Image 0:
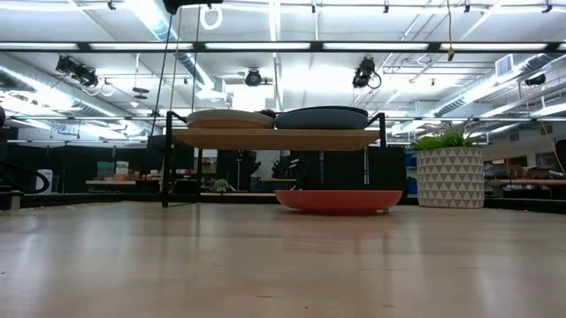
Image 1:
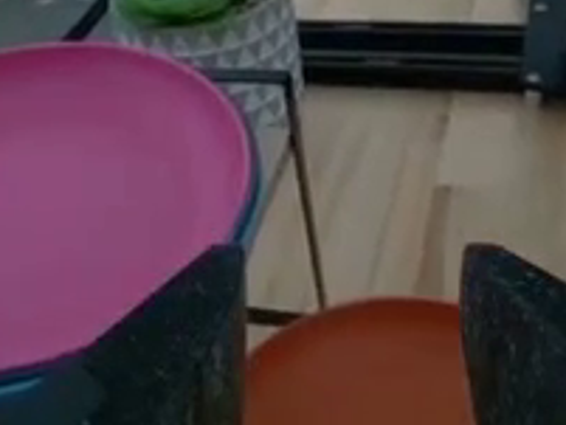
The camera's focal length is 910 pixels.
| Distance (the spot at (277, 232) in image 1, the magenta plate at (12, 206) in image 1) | 0.266 m |
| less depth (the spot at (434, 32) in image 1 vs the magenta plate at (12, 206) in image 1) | the magenta plate at (12, 206) in image 1 |
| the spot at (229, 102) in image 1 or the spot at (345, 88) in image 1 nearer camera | the spot at (229, 102) in image 1 |
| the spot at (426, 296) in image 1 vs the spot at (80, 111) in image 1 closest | the spot at (80, 111) in image 1 |
